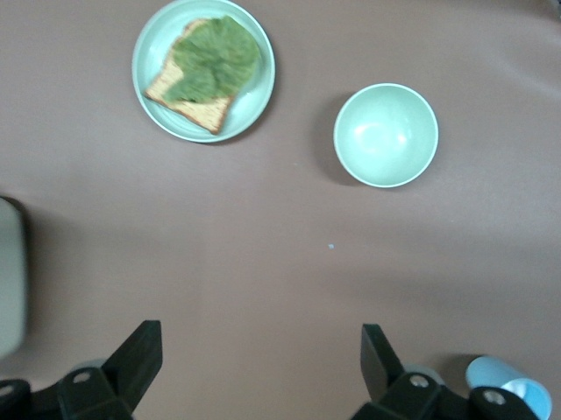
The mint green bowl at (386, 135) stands 4 cm high.
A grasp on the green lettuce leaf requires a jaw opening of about 12 cm.
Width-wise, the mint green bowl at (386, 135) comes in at 14 cm.
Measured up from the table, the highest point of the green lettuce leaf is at 4 cm.
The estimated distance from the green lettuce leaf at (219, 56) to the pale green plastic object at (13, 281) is 44 cm.
